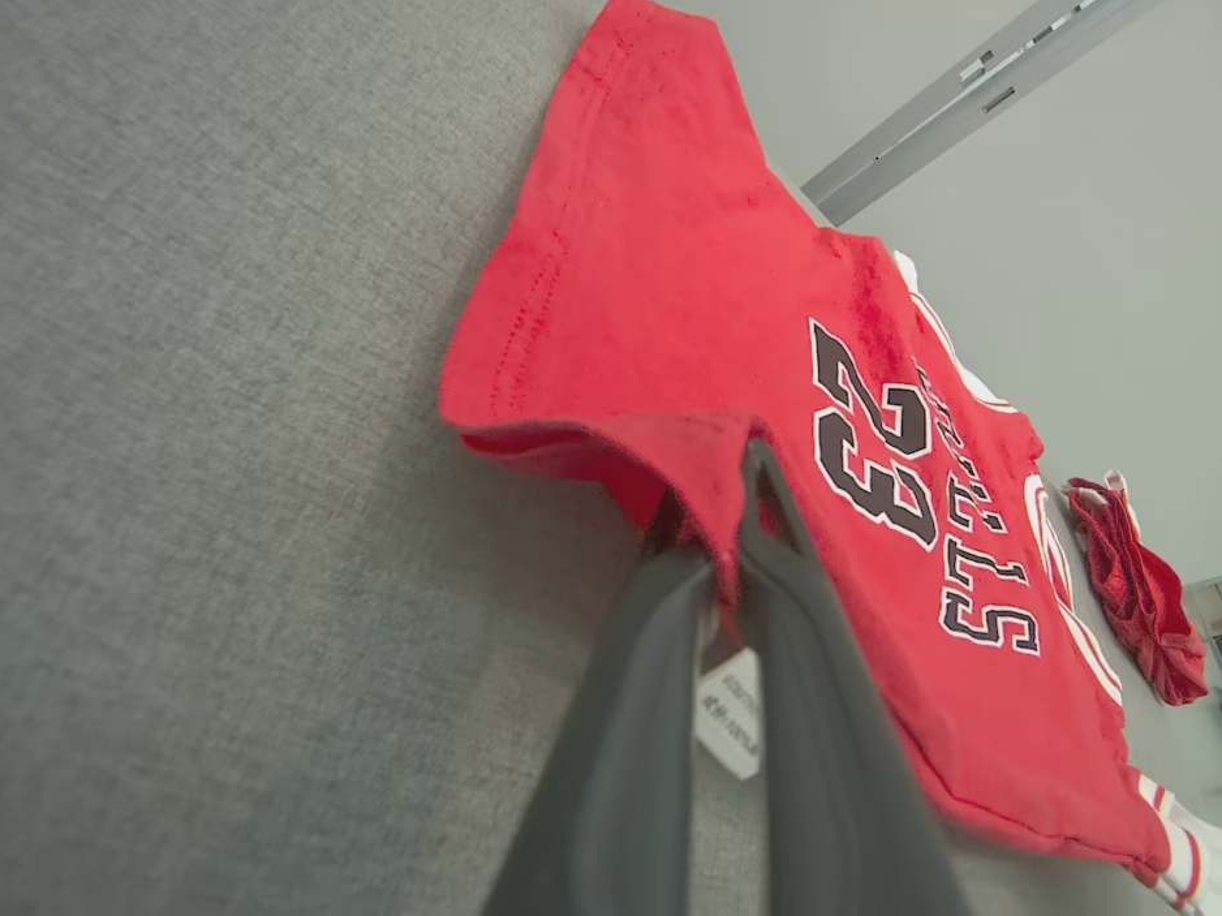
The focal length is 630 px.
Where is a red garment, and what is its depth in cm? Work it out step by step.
Location: (1131, 575)
Edges: (1092, 482), (1188, 702)
Apparent span = √((1188 - 1092)² + (702 - 482)²) = 240 px
Real span ≈ 19.1 cm
Distance from the camera = focal length × real span / apparent span = 630 × 19.1 / 240 = 50.1 cm
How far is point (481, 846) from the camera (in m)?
0.12
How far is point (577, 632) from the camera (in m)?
0.14
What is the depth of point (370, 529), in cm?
12.1
